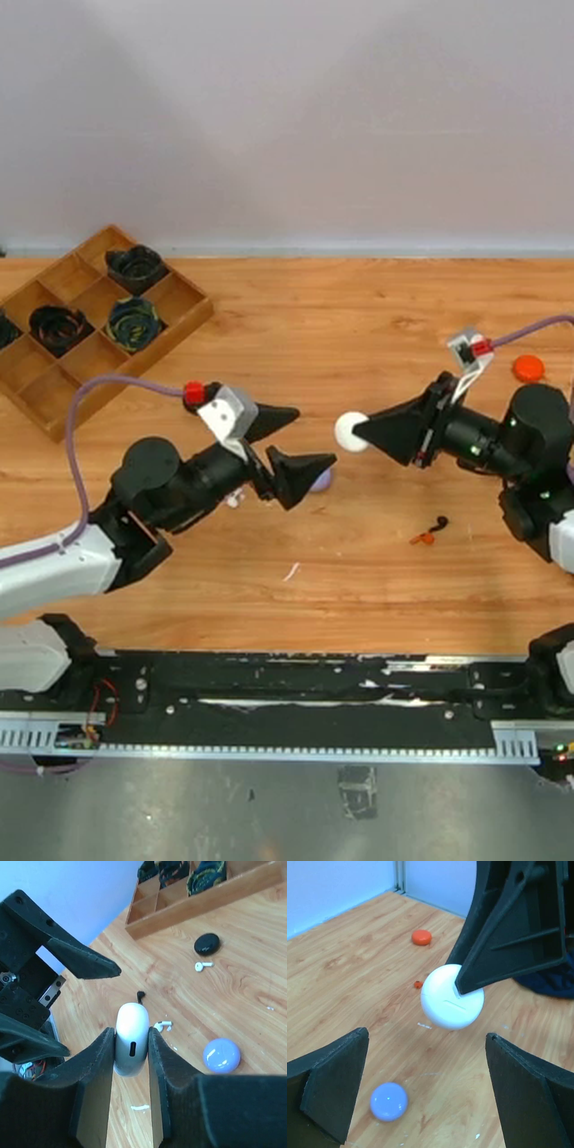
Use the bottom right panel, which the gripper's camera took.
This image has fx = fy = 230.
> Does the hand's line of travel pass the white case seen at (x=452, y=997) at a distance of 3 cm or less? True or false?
true
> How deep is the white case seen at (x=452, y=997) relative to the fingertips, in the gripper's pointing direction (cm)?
The forward distance from the fingertips along the approach axis to the white case seen at (x=452, y=997) is 2.9 cm.
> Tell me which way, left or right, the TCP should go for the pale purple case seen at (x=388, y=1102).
For alignment with the pale purple case seen at (x=388, y=1102), the direction of travel is left.
